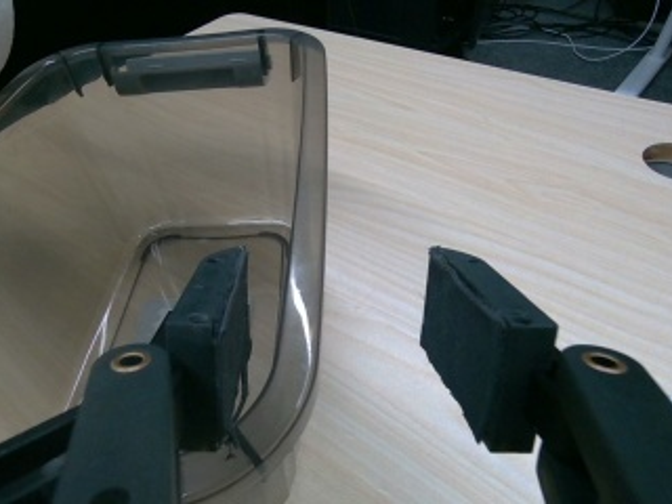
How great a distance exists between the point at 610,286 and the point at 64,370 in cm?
32.1

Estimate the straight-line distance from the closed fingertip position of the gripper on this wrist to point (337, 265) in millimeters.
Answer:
189

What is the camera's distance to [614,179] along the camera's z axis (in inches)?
13.86

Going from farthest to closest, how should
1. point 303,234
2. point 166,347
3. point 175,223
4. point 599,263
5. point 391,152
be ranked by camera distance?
point 391,152 > point 175,223 > point 599,263 > point 303,234 > point 166,347

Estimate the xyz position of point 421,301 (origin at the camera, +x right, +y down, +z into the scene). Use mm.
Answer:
(50, 30, 280)

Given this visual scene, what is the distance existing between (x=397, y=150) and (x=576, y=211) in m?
0.140

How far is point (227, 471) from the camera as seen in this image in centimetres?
8.0

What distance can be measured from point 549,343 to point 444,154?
0.325m

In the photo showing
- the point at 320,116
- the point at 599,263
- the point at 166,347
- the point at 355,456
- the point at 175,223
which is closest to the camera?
the point at 166,347

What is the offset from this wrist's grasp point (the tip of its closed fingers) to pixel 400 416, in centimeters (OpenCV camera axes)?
(3.2, 7.6, 11.9)

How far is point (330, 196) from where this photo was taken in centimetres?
34.9

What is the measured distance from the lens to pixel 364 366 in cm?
25.2

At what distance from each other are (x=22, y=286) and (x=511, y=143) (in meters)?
0.363

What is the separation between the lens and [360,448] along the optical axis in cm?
22.2

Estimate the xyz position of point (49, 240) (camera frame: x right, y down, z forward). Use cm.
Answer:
(-16.3, -0.7, 24.6)

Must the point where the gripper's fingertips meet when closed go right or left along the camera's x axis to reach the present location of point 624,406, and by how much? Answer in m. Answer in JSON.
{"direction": "right", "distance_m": 0.038}

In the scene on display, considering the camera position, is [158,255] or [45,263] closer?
[45,263]

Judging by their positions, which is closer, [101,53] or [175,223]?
[101,53]

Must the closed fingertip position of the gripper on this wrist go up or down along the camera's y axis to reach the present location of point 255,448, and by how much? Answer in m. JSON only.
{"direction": "down", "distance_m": 0.029}

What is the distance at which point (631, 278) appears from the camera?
28.9 centimetres

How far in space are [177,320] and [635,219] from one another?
0.340 meters

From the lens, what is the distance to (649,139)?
1.259 ft

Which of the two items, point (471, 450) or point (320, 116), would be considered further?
point (471, 450)

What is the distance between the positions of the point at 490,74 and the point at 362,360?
1.148 feet

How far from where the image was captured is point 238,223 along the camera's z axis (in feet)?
1.074

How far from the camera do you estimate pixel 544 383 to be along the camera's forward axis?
0.072 m

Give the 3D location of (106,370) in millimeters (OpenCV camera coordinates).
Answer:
(-33, 17, 63)
